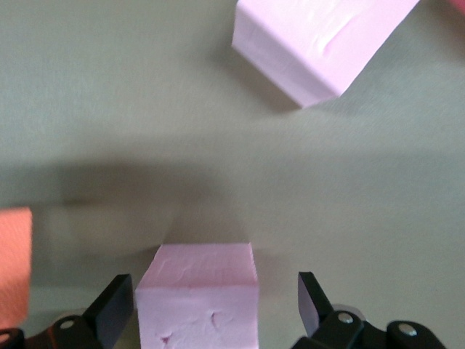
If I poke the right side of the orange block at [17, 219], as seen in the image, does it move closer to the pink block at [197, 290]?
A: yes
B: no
B: no
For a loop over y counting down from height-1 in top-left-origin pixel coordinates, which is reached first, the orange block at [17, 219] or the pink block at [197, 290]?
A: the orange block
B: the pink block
B: the pink block
